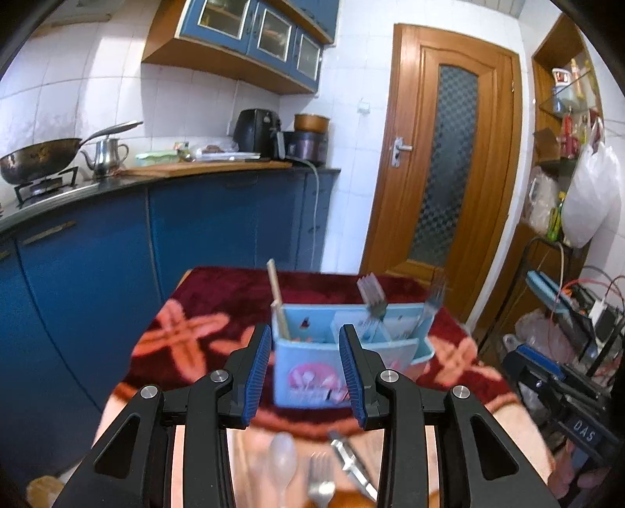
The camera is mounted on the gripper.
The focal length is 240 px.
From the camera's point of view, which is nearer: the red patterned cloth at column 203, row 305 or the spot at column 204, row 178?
red patterned cloth at column 203, row 305
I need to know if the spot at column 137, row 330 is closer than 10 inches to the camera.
no
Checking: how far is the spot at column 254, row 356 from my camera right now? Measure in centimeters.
9.2
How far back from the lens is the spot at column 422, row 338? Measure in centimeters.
28.0
